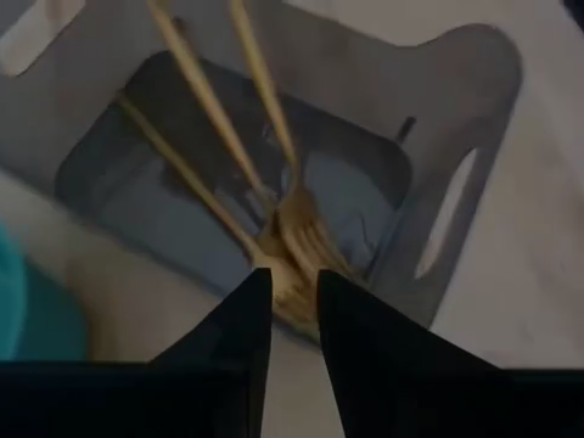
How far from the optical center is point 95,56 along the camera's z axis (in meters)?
0.237

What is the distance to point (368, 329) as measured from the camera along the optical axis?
0.072 meters

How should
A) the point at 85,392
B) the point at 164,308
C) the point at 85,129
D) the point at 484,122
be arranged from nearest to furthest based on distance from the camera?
1. the point at 85,392
2. the point at 164,308
3. the point at 85,129
4. the point at 484,122

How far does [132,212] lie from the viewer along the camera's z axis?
0.660 ft

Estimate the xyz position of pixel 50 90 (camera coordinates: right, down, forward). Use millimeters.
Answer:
(-145, -77, 226)

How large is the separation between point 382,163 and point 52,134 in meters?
0.186

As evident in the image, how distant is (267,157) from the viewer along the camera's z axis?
0.216m

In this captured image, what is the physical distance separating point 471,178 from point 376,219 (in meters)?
0.062

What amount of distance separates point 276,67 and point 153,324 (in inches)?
6.42

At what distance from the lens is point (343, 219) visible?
0.206 m

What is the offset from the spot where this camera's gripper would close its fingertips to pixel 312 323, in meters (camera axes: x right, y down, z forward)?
(0.007, 0.029, 0.076)

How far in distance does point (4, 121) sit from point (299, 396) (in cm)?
22.3

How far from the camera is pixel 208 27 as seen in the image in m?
0.248

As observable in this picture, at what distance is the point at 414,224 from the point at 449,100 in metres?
0.086

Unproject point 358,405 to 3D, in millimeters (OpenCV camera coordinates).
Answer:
(13, 36, 76)

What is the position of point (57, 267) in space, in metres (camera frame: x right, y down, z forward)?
(-0.119, 0.024, 0.190)

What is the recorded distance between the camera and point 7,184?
20.4 centimetres

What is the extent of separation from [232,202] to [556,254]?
0.169m

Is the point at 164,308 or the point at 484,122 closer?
the point at 164,308

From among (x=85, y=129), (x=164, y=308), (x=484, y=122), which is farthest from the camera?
(x=484, y=122)

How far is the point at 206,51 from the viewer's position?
9.46 inches

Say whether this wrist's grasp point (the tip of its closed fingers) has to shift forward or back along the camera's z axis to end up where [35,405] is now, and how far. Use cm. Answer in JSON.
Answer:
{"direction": "back", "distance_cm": 7.7}

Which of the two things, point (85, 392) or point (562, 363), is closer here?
point (85, 392)

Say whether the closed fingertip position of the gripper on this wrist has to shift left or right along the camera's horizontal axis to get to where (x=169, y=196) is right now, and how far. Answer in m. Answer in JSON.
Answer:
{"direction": "left", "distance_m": 0.067}

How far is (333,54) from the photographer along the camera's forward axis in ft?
0.812

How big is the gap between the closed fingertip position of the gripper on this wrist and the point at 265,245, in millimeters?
87

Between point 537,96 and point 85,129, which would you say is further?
point 537,96
